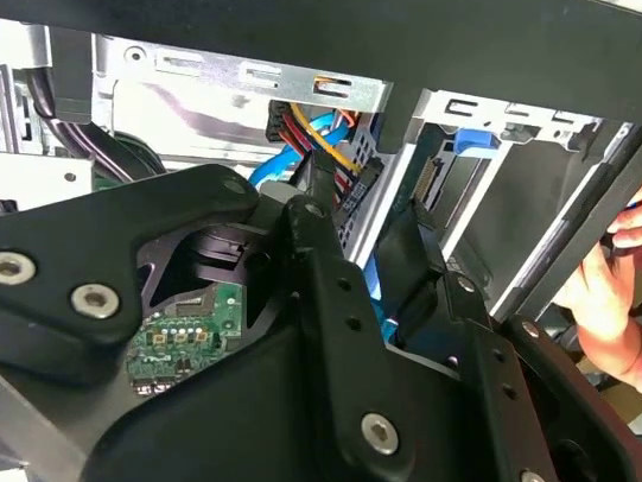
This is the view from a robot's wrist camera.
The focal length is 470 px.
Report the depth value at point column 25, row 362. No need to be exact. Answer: 6 cm.
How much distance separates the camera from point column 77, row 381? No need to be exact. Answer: 7 cm.
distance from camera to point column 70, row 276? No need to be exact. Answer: 7 cm.
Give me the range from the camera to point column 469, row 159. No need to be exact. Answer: 19 cm.
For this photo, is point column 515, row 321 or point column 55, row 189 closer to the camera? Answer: Point column 515, row 321.
